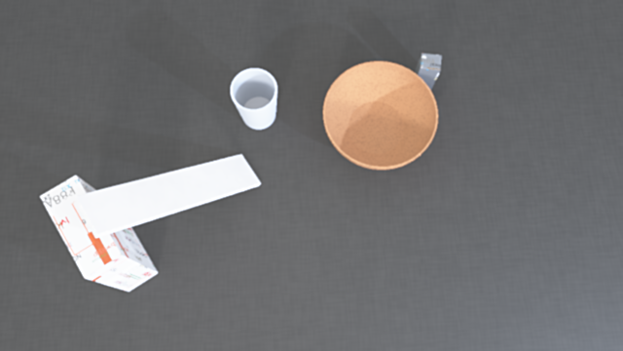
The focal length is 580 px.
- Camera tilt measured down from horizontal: 74 degrees
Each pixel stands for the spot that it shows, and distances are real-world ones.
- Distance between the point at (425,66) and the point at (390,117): 74 millimeters
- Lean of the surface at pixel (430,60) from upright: 90 degrees
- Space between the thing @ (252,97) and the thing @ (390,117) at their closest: 53 millimeters
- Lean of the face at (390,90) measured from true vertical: 45 degrees
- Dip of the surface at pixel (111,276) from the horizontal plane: 90 degrees
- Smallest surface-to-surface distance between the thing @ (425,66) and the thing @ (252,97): 163 millimeters
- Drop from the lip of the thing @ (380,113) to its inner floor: 43 millimeters
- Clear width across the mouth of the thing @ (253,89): 47 millimeters
